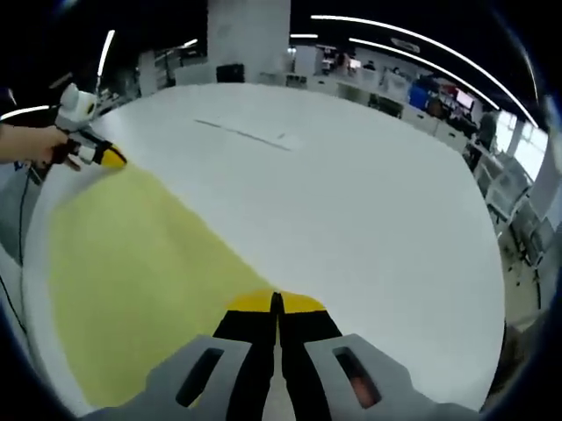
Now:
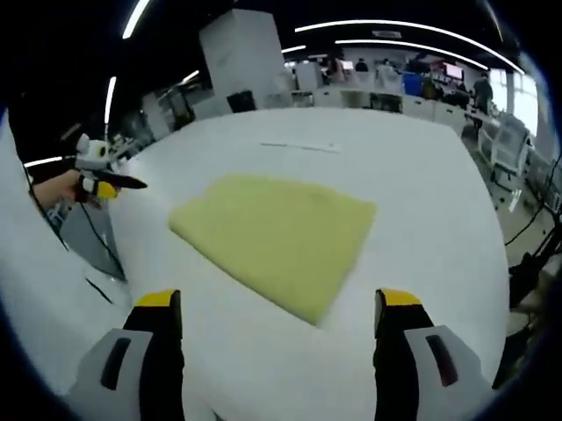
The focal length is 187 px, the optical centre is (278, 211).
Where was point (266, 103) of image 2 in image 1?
[257, 79]
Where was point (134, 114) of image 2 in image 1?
[129, 70]
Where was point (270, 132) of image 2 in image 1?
[222, 107]
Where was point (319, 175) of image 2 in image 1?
[225, 190]
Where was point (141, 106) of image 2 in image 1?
[137, 63]
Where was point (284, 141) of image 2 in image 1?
[225, 121]
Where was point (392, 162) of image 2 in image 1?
[377, 189]
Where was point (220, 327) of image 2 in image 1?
out of view
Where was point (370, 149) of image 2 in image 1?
[344, 155]
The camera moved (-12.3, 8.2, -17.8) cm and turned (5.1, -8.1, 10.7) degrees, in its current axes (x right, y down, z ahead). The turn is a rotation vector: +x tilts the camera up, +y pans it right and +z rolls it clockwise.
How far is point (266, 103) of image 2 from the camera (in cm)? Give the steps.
In image 1: (257, 79)
Lens distortion: too large to triangulate
Depth by eye ≈ 278.4 cm
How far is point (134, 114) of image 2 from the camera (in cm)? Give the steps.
In image 1: (129, 70)
Lens distortion: too large to triangulate
Depth by eye ≈ 402.0 cm
